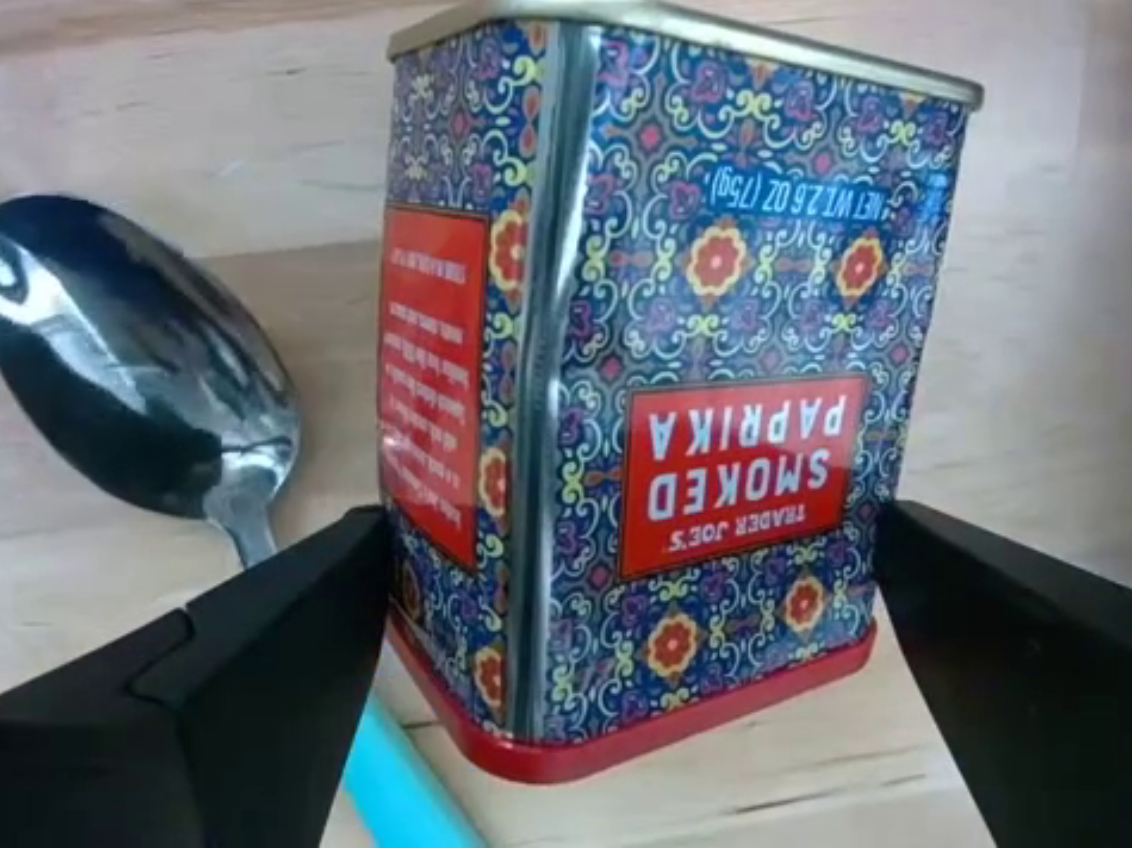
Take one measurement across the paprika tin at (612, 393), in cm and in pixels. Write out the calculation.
True size ~ 6.8 cm
Opposite edges: (380, 348), (902, 450)
Apparent size = sqrt((902 - 380)**2 + (450 - 348)**2) = 532 px
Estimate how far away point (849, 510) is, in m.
0.098
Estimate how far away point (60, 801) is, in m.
0.048
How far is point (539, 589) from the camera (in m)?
0.078
